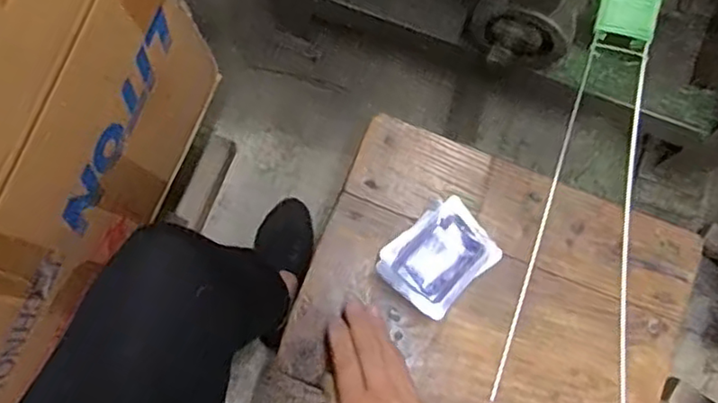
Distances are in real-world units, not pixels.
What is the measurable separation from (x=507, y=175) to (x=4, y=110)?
40.9 centimetres

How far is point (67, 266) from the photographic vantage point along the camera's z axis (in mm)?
602

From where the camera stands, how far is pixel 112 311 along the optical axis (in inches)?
21.33

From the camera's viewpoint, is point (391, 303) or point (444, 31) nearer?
point (391, 303)

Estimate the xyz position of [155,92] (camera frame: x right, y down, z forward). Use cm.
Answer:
(-21.2, -11.4, 66.4)

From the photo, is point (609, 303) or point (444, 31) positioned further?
point (444, 31)

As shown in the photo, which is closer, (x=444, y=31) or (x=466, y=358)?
(x=466, y=358)

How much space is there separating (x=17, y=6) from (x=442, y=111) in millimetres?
748

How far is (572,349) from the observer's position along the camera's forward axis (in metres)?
0.55

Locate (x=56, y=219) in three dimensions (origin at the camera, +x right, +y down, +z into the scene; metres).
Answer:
(-0.263, 0.016, 0.555)

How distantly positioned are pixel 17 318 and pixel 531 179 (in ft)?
1.54

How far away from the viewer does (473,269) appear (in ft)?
1.74

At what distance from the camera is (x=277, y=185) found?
1043 mm

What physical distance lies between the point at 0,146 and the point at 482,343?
15.93 inches

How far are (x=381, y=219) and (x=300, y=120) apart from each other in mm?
545

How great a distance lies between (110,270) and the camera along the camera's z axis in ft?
1.80

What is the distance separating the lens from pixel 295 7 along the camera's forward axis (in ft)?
3.48

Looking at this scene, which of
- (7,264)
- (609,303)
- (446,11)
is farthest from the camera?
(446,11)

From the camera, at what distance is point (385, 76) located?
1080 millimetres

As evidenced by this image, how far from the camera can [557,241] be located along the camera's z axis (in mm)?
574

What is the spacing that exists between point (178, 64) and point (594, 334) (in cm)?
49.6

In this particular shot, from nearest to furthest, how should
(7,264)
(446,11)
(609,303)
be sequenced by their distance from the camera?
(7,264), (609,303), (446,11)

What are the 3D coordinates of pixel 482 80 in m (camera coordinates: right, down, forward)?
(0.202, -0.198, 1.044)
